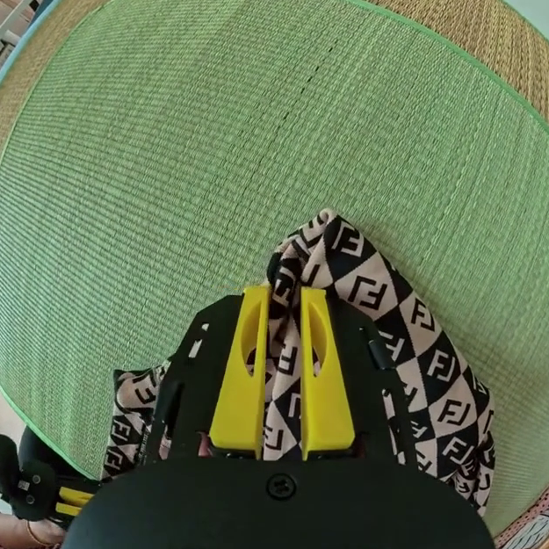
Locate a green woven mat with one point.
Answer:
(253, 132)

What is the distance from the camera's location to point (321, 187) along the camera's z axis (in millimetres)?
145

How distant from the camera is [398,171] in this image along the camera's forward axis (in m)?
0.14

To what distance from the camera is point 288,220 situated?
0.15m

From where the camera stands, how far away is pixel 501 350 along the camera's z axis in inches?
5.42

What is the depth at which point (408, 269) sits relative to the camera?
0.14m
